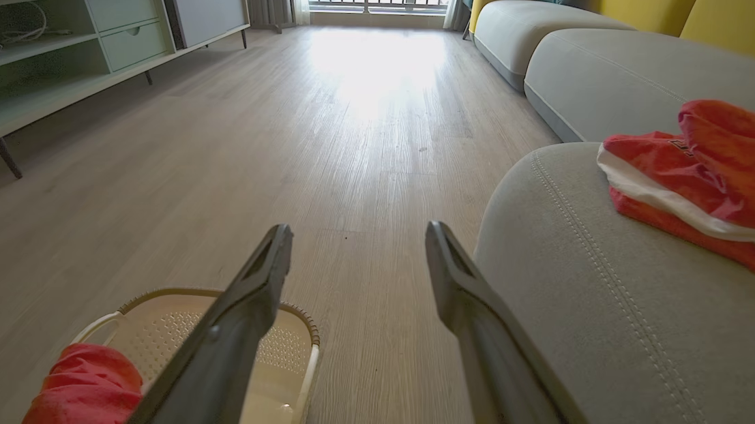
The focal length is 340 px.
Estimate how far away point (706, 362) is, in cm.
20.8
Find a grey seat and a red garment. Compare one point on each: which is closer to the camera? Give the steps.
Grey seat: at (657, 326), depth ≈ 23.9 cm
Red garment: at (91, 390), depth ≈ 37.3 cm
Compare the depths: 23.9 < 37.3
Answer: grey seat
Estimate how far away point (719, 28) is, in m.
1.145
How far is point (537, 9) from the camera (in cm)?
176.1
